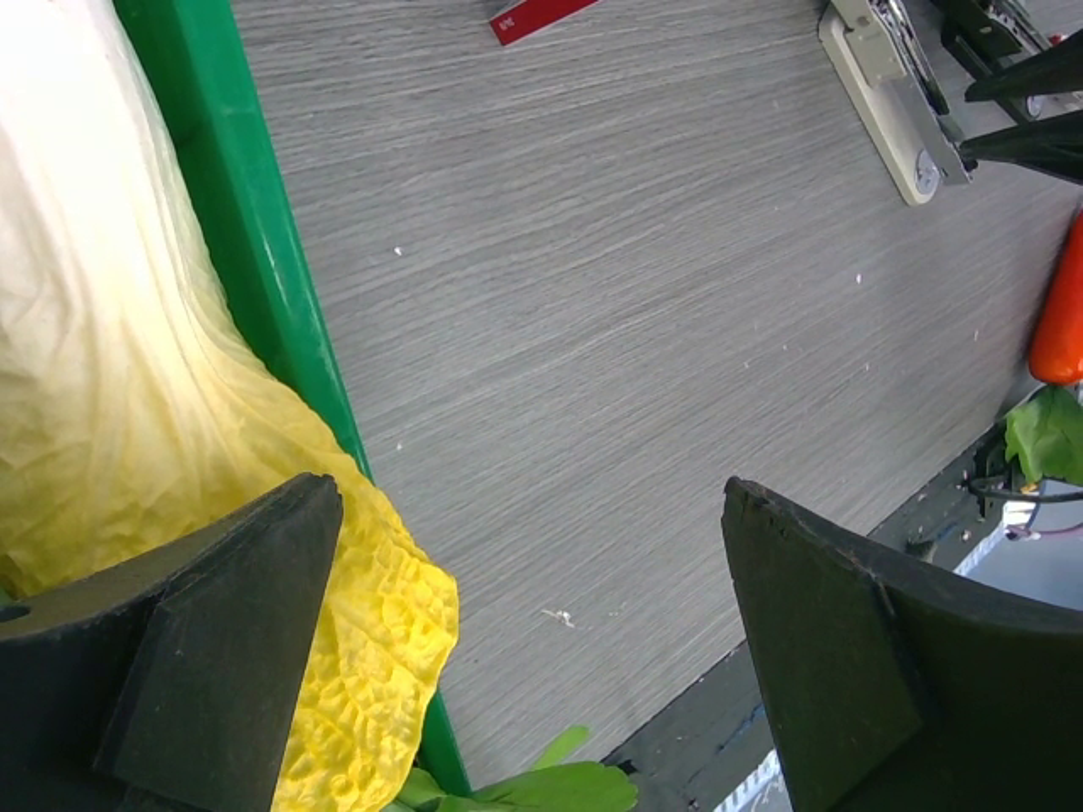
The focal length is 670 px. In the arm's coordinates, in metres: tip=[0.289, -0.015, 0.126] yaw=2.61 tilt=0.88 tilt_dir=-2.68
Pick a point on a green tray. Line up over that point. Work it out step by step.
Green tray: at (186, 41)
Spot straight below the gripper: (355, 412)
Error right in the picture ≈ -0.056 m
Error up in the picture ≈ 0.097 m
Picture right, in the arm's axes = (cos(yaw), sin(yaw)) = (cos(2.61), sin(2.61)) = (-0.862, 0.507)
Picture up, in the arm's axes = (-sin(yaw), cos(yaw)) = (-0.507, -0.862)
Move = error right × picture right + error up × picture up = -0.056 × (-0.862, 0.507) + 0.097 × (-0.507, -0.862) = (-0.001, -0.112) m
Target = tip + move = (0.289, -0.015) + (-0.001, -0.112) = (0.288, -0.127) m
Distance to move = √((-0.001)² + (-0.112)²) = 0.112 m
Lined up before moving (within 0.02 m)? 0.112 ≥ 0.02, so no
